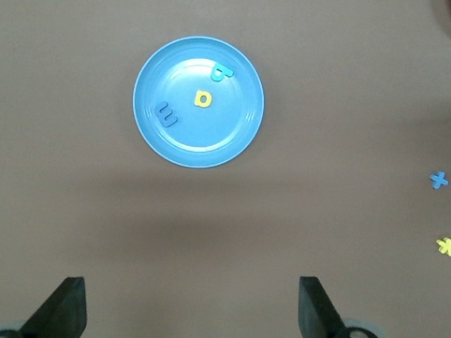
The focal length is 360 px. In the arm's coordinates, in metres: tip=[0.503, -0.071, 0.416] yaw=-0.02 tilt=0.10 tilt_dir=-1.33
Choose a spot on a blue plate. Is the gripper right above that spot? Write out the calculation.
Blue plate: pixel (195, 139)
Spot straight below the gripper: (202, 138)
Error right in the picture ≈ -0.012 m
Error up in the picture ≈ 0.000 m
Picture right, in the arm's axes = (cos(yaw), sin(yaw)) = (cos(-0.02), sin(-0.02)) = (1.000, -0.020)
Picture up, in the arm's axes = (-sin(yaw), cos(yaw)) = (0.020, 1.000)
Move = error right × picture right + error up × picture up = -0.012 × (1.000, -0.020) + 0.000 × (0.020, 1.000) = (-0.012, 0.000) m
Goal = tip + move = (0.503, -0.071) + (-0.012, 0.000) = (0.491, -0.071) m
Length of the move = √((-0.012)² + 0.000²) = 0.012 m
Lined up (within 0.02 m)? 0.012 < 0.02, so yes
